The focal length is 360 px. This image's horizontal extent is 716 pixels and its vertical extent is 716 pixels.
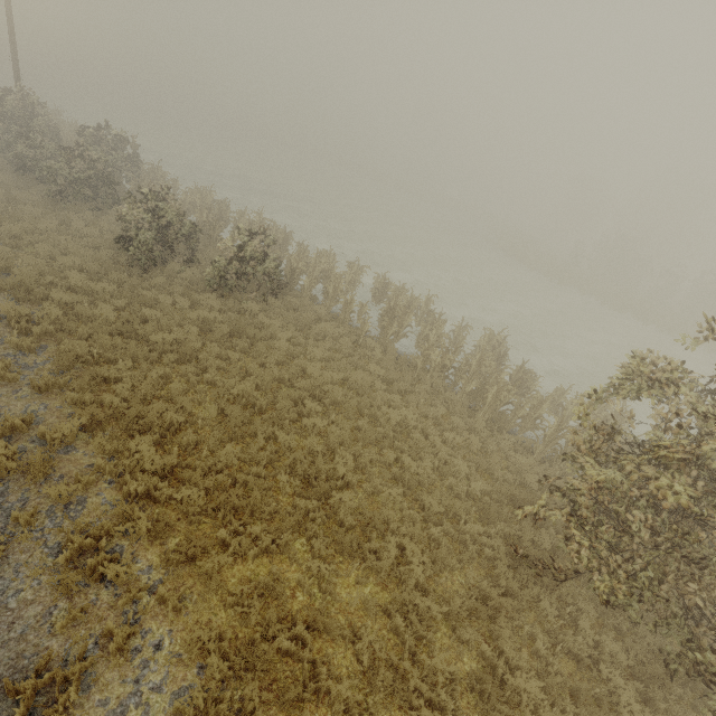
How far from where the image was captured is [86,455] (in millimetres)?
6969

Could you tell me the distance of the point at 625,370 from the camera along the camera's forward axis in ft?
19.9

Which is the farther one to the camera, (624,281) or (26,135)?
(624,281)

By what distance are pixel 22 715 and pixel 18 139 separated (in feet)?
74.7

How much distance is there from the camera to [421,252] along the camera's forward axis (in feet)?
105

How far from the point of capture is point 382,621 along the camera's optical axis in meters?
6.20

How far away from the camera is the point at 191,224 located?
46.3 ft

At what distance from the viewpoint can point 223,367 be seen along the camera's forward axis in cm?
1038

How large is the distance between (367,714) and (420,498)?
12.9 feet

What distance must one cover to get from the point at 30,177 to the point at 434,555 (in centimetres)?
2346

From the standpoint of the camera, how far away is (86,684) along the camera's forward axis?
448 centimetres

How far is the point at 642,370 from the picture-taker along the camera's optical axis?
19.9 ft

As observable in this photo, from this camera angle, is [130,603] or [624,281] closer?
[130,603]

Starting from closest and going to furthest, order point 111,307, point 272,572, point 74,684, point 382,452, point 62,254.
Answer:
point 74,684 → point 272,572 → point 382,452 → point 111,307 → point 62,254

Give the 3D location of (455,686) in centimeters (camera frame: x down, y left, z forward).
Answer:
(512, -153, 559)

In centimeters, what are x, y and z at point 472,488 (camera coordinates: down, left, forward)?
(329, -289, 902)

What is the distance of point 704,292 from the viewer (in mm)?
34812

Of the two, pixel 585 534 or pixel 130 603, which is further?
pixel 585 534

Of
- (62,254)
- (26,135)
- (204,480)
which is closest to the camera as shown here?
(204,480)

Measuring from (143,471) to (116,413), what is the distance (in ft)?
4.93
